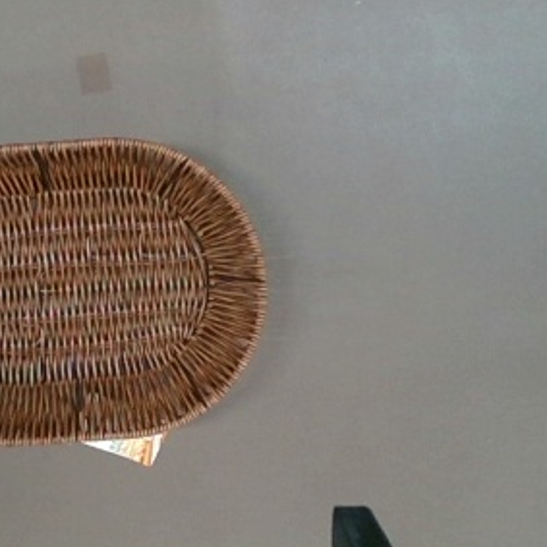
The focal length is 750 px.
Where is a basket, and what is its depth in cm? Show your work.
Location: (55, 292)
Edge pixels: (48, 143), (69, 441)
Size in pixels = sqrt((69 - 48)**2 + (441 - 143)**2) = 299 px
Real size ~ 22.0 cm
Distance from the camera = focal length * real size / size in pixels = 750 * 22.0 / 299 = 55.2 cm
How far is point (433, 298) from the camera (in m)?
0.59
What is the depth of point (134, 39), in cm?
56.0
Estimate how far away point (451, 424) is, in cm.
60.3
